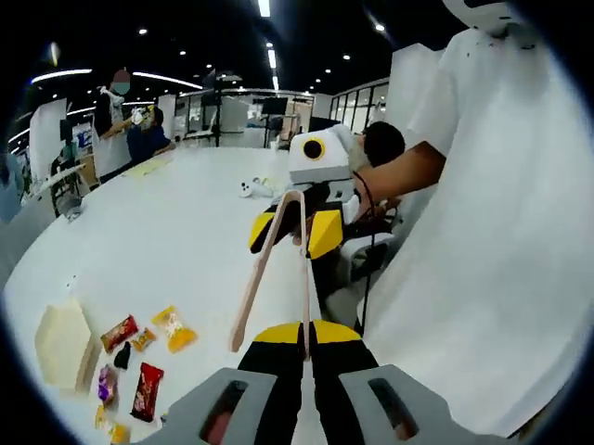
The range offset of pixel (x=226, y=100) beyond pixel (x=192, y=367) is 4.631 m.
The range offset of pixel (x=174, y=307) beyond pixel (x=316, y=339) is 0.183 m.
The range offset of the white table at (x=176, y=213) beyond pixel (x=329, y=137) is 0.314 m.
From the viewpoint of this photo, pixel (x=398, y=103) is 2.163 m away.
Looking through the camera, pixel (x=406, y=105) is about 1.972 m away.
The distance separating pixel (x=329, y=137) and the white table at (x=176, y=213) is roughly 0.531 m.
